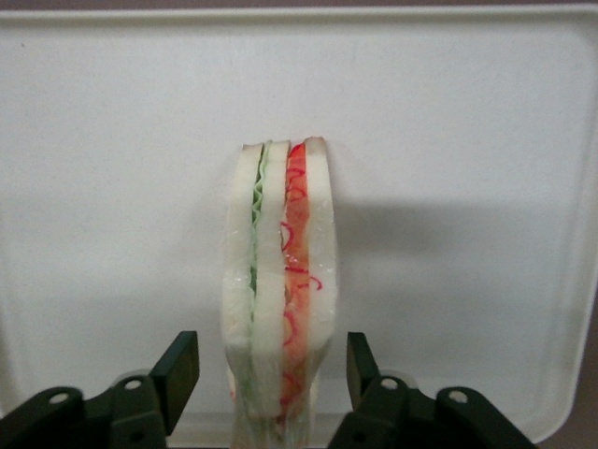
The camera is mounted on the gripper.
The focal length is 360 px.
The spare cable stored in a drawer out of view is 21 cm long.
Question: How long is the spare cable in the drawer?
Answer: 21 cm

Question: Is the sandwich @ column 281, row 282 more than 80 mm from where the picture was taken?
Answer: Yes

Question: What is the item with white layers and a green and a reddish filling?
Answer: A wrapped sandwich

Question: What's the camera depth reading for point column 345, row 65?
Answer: 196 mm

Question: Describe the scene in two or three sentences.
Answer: A sandwich in clear wrapping sits in a pale, rounded-corner tray, with its layered fillings facing the camera. Two black gripper fingers reach in from the bottom of the view, one on either side of it. The lighting is soft, and a shadow falls on the tray to the right.

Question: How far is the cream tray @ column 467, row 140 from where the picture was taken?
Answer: 204 mm

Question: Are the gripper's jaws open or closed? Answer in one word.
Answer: Open

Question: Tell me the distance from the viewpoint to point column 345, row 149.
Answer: 206 mm

